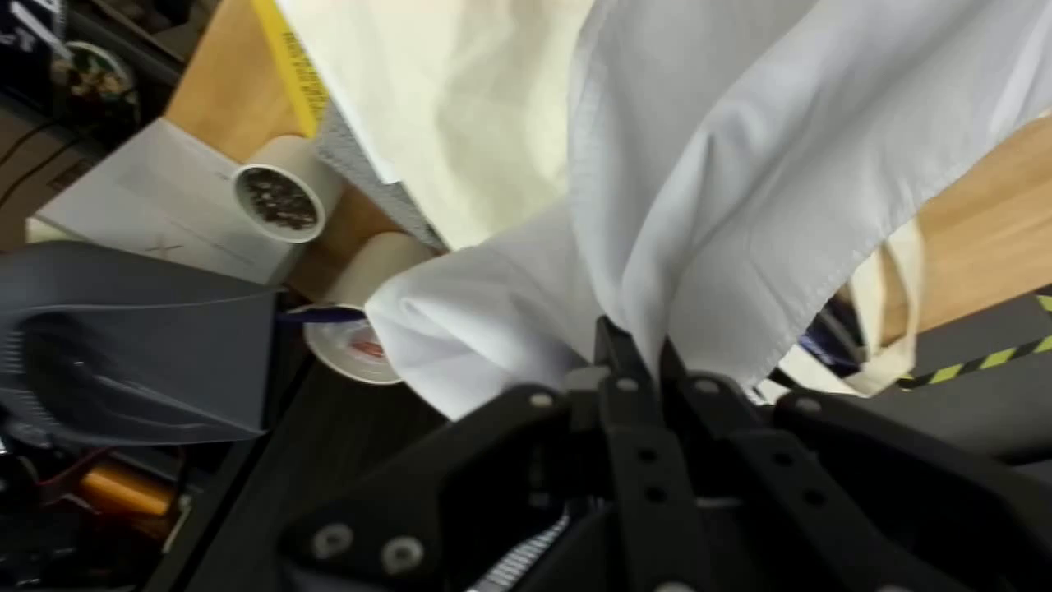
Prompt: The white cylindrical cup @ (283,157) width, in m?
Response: 0.078 meters.

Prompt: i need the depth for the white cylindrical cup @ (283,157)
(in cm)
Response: 47.7 centimeters.

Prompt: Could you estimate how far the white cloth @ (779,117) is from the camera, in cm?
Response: 15.7 centimeters.

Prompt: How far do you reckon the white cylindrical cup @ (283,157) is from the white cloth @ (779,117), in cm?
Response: 41.6 centimeters.

